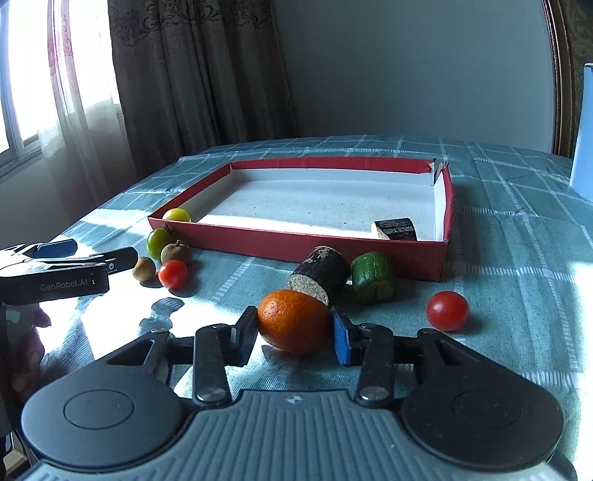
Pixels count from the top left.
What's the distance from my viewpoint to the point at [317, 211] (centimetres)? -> Roughly 30.9 centimeters.
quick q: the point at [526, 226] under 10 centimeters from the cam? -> no
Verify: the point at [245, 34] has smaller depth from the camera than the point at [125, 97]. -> no
